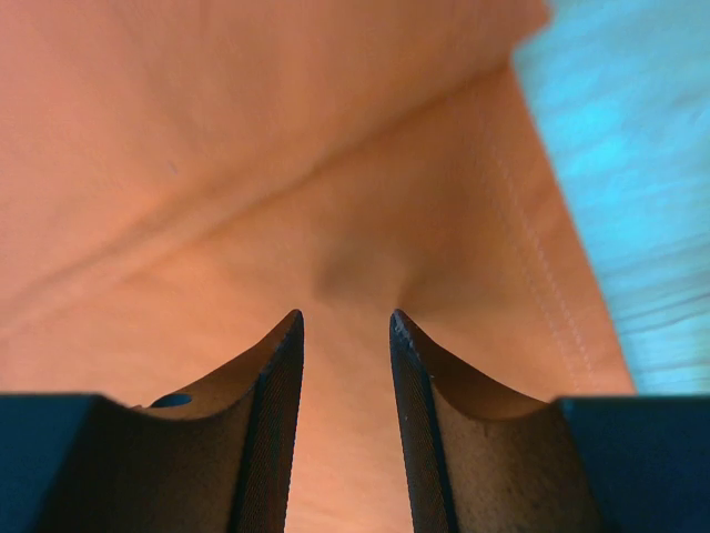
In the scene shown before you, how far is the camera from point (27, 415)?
0.034 m

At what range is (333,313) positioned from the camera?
160 millimetres

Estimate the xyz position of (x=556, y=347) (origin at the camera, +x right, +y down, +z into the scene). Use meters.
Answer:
(0.070, 0.028, 0.144)

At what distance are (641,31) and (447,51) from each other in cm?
4.3

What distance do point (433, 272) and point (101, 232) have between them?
5.07 inches

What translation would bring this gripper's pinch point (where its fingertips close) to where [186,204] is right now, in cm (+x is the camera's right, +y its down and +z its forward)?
(-5.6, -4.1, 0.1)

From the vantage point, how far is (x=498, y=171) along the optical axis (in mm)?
119

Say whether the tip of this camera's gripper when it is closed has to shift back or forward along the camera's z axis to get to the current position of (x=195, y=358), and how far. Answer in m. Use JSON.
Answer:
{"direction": "forward", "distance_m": 0.046}

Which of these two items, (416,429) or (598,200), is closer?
(416,429)

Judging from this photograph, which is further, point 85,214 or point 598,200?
point 85,214

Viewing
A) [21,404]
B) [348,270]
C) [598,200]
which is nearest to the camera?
[21,404]

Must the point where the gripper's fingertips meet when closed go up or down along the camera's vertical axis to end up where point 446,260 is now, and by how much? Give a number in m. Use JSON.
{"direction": "up", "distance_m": 0.022}

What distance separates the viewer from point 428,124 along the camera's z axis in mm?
117

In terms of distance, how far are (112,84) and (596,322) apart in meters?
0.171

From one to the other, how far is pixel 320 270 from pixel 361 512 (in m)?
0.156

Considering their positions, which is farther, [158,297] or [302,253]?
[158,297]

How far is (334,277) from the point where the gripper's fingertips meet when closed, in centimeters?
1.7

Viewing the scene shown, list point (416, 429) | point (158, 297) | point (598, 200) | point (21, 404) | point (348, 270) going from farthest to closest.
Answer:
point (158, 297)
point (348, 270)
point (598, 200)
point (416, 429)
point (21, 404)

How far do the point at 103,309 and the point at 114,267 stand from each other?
29mm

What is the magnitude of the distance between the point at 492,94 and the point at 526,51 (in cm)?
1.2

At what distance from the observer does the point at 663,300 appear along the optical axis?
12.6 cm

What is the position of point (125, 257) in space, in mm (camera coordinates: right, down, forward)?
(-90, -3, 171)

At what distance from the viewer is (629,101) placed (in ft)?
0.338

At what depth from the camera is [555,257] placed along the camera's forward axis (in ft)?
0.419

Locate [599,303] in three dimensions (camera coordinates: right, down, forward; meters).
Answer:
(0.077, 0.012, 0.132)

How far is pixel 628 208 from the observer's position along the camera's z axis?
0.116m

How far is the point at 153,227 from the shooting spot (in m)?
0.160
